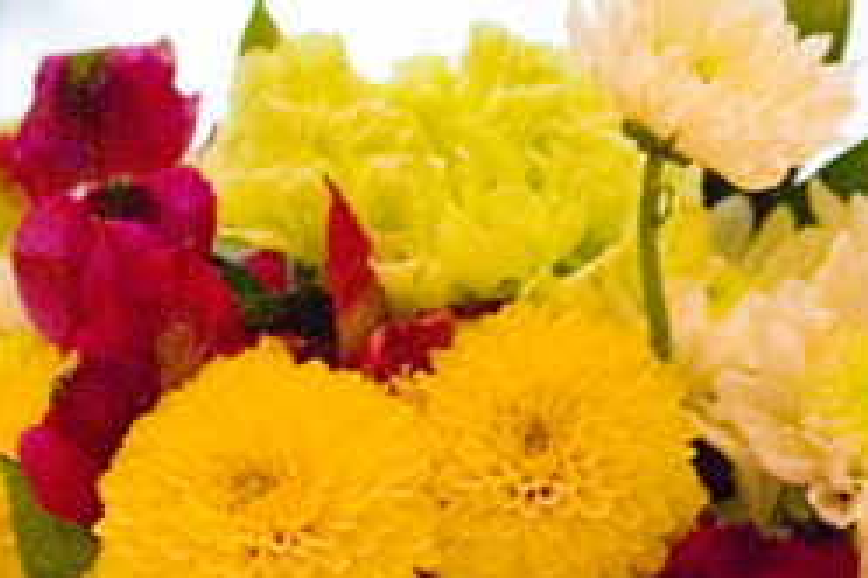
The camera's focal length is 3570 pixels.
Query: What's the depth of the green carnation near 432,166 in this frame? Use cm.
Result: About 50.0 cm.
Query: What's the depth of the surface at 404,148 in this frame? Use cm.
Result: About 50.6 cm.
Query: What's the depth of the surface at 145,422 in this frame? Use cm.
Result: About 48.3 cm.
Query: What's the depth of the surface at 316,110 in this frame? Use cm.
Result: About 50.9 cm.
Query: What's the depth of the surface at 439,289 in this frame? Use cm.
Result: About 50.3 cm.
